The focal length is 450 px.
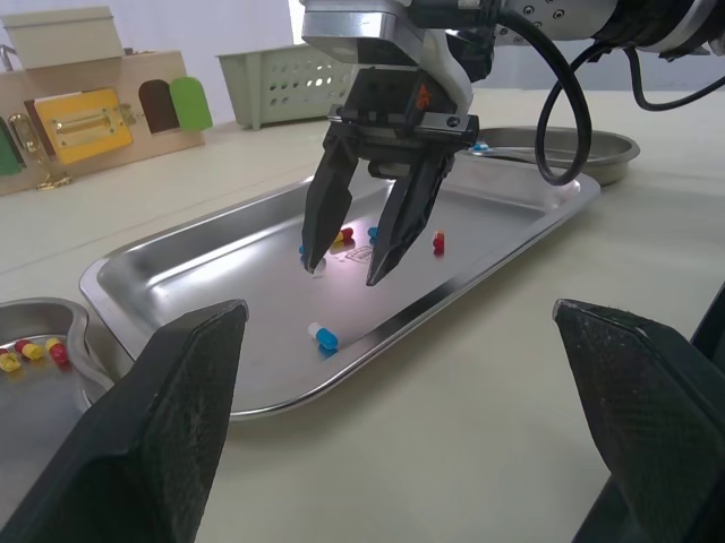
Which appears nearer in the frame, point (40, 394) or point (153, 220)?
point (40, 394)

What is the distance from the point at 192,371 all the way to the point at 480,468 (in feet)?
0.376

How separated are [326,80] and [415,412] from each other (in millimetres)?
612

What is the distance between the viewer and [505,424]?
0.536 feet

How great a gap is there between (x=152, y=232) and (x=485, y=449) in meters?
0.329

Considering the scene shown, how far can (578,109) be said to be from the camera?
190mm

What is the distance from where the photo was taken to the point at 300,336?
22.0 cm

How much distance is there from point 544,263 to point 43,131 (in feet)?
1.878

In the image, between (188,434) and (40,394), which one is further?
(40,394)

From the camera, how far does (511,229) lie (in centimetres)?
30.3

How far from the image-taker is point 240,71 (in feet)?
2.147

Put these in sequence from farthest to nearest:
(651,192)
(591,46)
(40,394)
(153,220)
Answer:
(153,220) → (651,192) → (591,46) → (40,394)

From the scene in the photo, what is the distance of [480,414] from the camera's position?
169 millimetres

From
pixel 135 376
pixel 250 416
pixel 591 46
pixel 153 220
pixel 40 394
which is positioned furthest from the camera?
pixel 153 220

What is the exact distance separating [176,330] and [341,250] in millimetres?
232

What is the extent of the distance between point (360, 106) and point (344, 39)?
0.154 feet

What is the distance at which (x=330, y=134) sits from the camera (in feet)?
0.738

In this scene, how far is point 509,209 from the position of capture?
0.332 metres

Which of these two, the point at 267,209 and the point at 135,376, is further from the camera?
the point at 267,209

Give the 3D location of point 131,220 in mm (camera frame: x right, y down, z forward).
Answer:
(-217, -48, 409)

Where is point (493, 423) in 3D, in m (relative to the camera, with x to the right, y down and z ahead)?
(0.047, 0.057, 0.165)

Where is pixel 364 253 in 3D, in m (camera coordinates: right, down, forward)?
(-0.001, -0.012, 0.298)

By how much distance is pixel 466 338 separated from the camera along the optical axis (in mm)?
208
